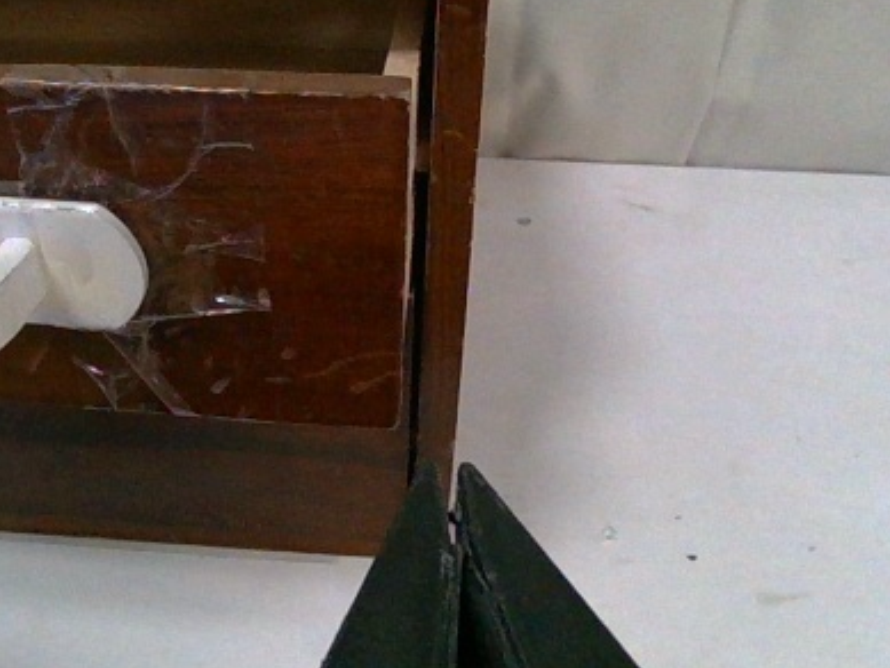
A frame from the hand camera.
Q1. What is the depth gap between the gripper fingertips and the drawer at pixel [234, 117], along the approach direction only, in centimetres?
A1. About 8.6cm along the axis.

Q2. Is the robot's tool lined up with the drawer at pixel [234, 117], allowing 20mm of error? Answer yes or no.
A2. no

